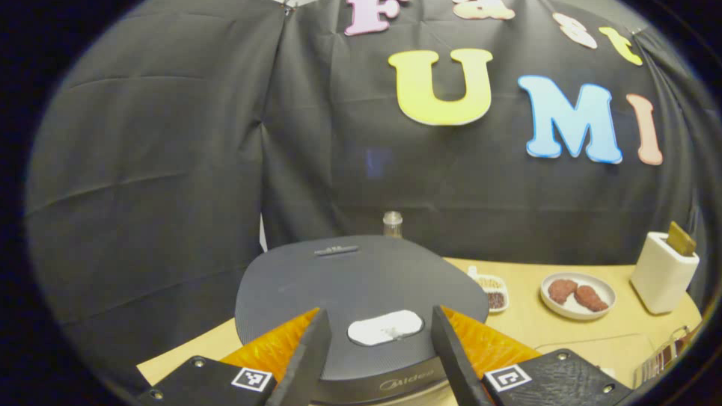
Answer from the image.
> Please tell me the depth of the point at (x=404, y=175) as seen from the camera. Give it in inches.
29 in.
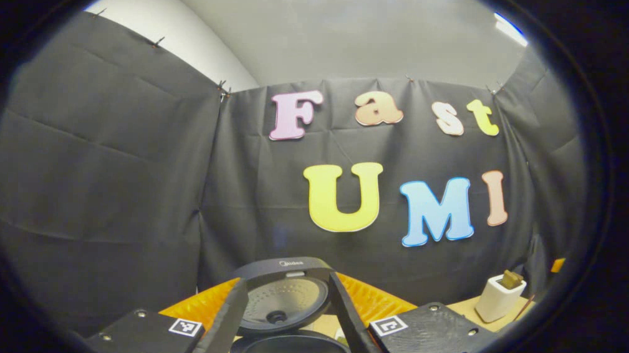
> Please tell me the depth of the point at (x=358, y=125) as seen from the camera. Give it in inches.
38 in.
